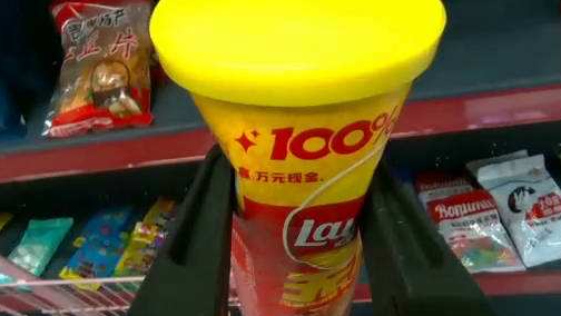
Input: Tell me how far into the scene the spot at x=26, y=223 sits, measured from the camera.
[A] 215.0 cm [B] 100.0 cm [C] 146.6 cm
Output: B
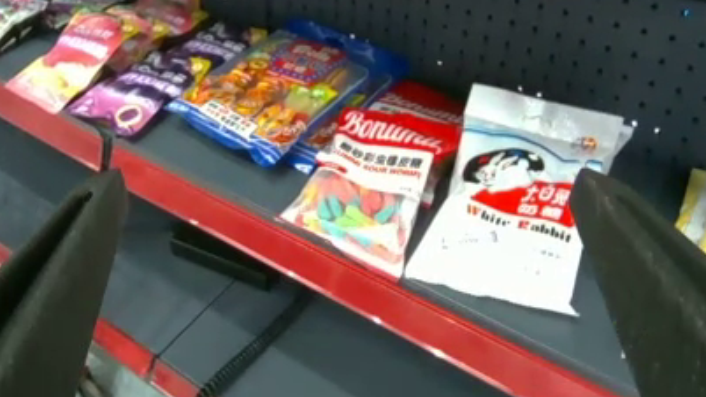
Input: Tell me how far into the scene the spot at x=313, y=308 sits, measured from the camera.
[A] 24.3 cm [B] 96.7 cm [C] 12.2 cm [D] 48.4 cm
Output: B
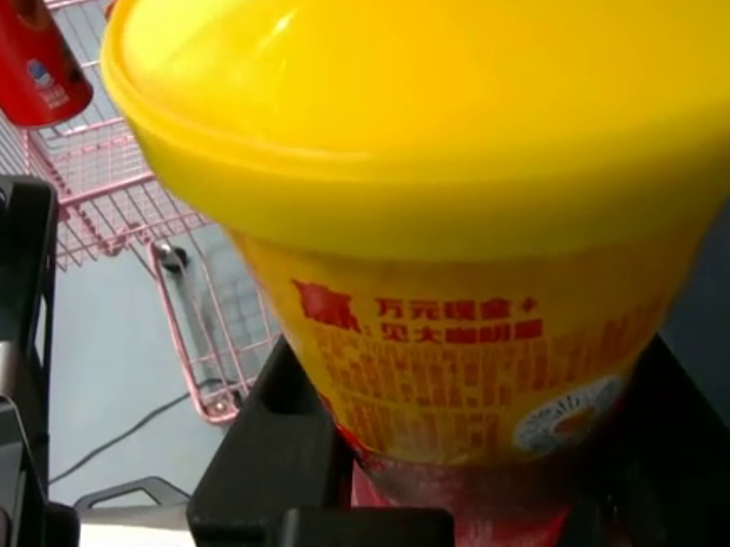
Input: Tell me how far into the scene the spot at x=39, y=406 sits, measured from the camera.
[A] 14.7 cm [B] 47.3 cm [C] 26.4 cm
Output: B
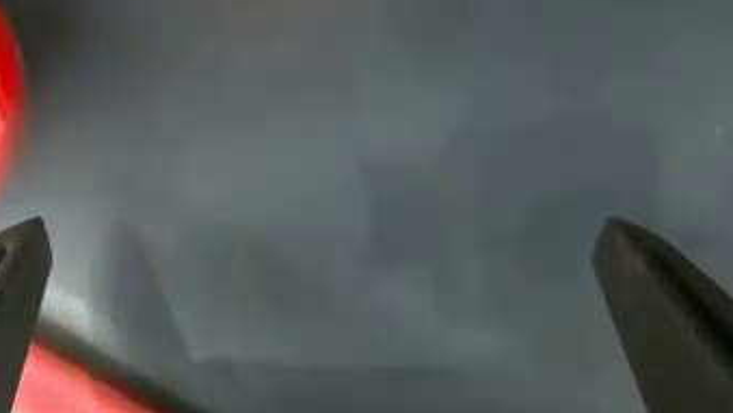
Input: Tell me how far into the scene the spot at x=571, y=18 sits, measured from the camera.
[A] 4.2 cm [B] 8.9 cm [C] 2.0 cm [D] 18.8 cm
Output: D
